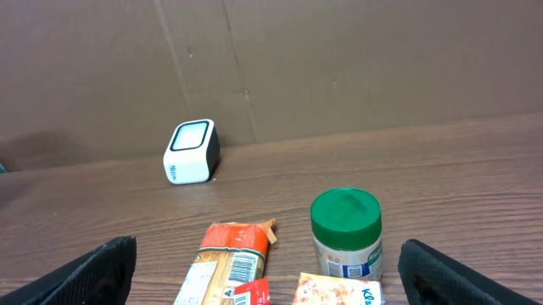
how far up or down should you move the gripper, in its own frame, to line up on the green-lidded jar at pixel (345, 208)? Move 8.7 centimeters down.
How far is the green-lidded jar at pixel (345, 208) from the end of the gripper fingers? I'd put it at 18.3 centimeters.
